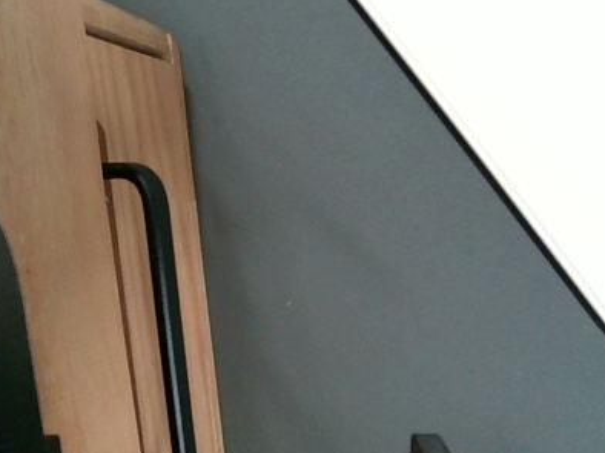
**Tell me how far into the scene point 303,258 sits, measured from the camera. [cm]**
37.8 centimetres

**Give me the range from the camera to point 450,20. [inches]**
13.4 inches

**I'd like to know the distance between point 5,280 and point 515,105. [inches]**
11.8 inches

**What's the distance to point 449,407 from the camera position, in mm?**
373 millimetres

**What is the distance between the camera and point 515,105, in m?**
0.341 metres

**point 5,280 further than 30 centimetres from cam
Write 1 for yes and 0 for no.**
0

